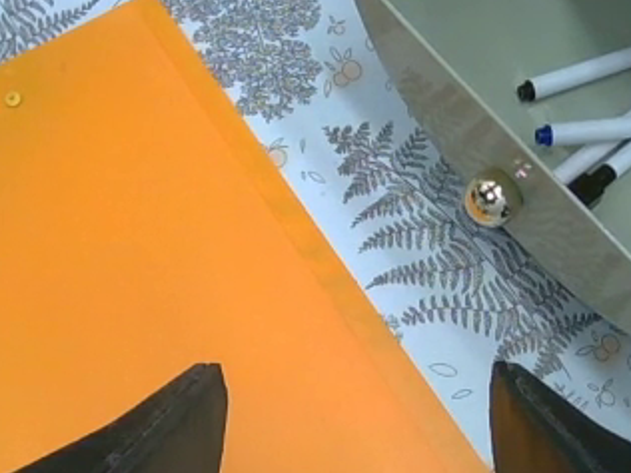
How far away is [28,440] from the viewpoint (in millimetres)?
335

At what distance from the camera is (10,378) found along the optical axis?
0.344 metres

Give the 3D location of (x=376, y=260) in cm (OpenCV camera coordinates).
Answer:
(2.8, 1.1, 36.1)

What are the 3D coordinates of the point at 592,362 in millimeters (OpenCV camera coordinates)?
(123, 56, 338)

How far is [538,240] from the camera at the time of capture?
31.2 cm

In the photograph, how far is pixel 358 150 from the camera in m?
0.381

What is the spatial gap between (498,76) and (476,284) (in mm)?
95

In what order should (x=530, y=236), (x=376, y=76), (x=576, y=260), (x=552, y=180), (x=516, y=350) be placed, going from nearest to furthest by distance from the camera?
(x=552, y=180), (x=576, y=260), (x=530, y=236), (x=516, y=350), (x=376, y=76)

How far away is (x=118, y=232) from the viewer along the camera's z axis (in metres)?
0.368

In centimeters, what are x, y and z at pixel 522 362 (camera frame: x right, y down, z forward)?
(9.2, 5.6, 34.1)

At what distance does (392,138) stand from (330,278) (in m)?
0.077

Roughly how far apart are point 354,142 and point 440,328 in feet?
0.328

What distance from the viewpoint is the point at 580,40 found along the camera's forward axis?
365 millimetres

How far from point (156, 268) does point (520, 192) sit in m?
0.166

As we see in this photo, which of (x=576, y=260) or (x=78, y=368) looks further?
(x=78, y=368)

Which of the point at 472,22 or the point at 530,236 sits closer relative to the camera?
the point at 530,236

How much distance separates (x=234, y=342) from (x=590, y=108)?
193mm

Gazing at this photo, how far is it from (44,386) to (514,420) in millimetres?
269

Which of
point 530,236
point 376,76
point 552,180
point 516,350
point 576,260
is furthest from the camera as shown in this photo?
point 376,76

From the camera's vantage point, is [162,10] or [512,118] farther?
[162,10]

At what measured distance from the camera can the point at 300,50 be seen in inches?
15.83

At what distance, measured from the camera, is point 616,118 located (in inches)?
13.43

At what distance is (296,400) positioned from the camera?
33.9cm
